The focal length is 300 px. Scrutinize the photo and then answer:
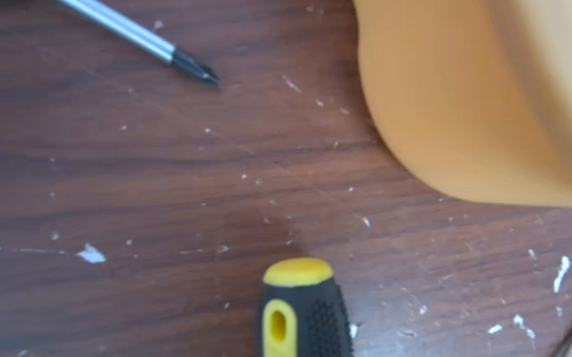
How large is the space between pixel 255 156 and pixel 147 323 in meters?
0.055

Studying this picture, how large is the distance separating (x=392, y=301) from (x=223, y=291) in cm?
5.5

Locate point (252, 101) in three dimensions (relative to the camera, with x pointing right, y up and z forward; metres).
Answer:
(-0.009, 0.020, 0.095)

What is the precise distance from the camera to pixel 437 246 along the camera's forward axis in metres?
0.098

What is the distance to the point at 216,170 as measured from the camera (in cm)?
9.2

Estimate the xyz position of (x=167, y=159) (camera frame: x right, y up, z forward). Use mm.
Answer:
(-33, 4, 90)

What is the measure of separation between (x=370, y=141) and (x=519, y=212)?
0.197 ft

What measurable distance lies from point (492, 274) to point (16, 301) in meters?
0.147

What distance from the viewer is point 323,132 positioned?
0.097m

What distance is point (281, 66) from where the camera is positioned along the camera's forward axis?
9.7 cm

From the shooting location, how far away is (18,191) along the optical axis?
0.085 meters

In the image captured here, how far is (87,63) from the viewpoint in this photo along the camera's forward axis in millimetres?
90

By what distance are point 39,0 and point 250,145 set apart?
6.2cm

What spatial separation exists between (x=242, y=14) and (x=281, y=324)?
8.1 centimetres

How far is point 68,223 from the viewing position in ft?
0.280

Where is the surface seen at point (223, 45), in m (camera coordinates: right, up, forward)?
(-0.017, 0.034, 0.096)

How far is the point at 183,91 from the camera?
9.3 cm

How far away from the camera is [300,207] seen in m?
0.094
